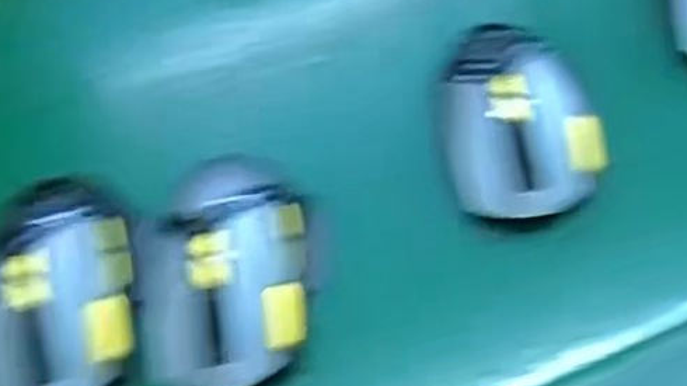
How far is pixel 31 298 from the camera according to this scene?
409mm

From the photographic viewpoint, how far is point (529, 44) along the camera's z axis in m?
0.446

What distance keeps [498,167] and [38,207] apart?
20.7 cm

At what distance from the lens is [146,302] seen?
41.4cm

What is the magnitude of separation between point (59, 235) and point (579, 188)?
230 mm

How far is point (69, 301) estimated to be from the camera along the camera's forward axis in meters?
0.410

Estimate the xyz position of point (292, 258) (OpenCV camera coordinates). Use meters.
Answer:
(-0.021, 0.029, 0.413)

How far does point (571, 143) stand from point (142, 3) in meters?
0.378

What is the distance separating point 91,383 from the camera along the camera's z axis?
1.329ft

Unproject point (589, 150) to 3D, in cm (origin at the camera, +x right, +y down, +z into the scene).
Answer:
(11.3, -1.9, 41.6)

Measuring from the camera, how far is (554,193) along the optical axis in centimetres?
41.7

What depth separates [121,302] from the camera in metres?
0.410

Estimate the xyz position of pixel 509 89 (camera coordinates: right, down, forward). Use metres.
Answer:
(0.078, -0.048, 0.429)

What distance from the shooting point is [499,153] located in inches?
16.70

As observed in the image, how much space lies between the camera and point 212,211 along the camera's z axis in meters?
0.421

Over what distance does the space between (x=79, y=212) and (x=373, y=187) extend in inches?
14.25
